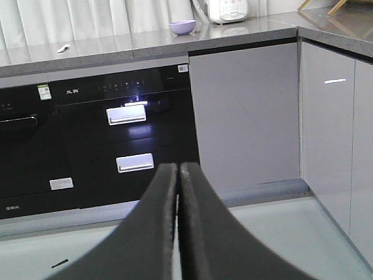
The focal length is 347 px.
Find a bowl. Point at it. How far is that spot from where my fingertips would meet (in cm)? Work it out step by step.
Where the fingertips would meet: pixel (180, 188), depth ~ 12.0 cm
Bowl: pixel (181, 28), depth ~ 160.3 cm
Ahead = object depth - fingertip depth = 160.3 - 12.0 = 148.3 cm
Right of the fingertips ~ 0.7 cm
Down from the fingertips ~ -36.9 cm
Distance = sqrt(ahead**2 + right**2 + down**2) = sqrt(148.3**2 + 0.7**2 + (-36.9)**2) = 152.8 cm
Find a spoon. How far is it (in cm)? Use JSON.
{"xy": [64, 48], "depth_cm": 167.0}
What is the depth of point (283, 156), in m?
1.631
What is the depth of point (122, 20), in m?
1.998
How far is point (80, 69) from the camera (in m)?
1.441
